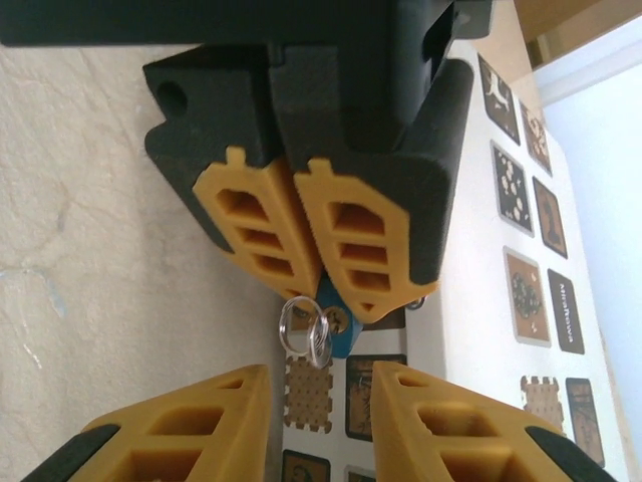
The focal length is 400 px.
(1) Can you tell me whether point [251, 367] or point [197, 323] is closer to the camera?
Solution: Point [251, 367].
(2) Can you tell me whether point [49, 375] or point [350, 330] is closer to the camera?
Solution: Point [350, 330].
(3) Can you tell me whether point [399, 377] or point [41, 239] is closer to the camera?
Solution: Point [399, 377].
